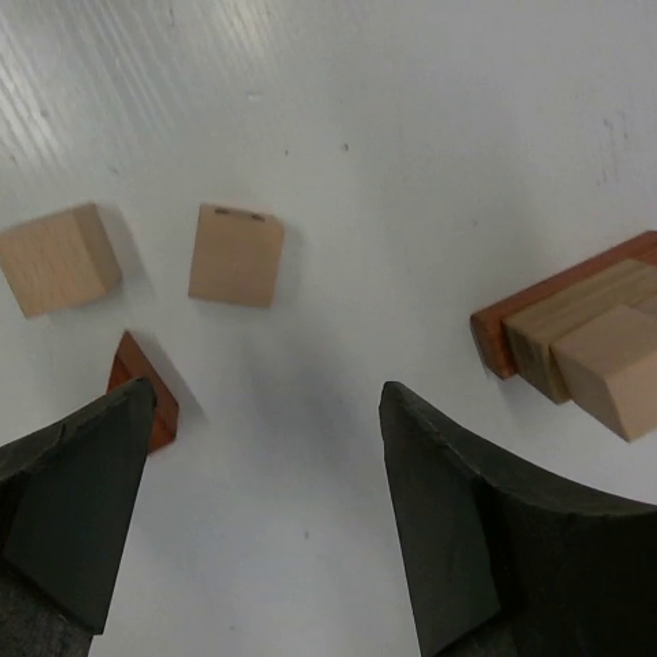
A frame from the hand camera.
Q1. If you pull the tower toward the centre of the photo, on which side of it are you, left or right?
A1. Left.

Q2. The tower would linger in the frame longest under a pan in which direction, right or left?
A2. Right.

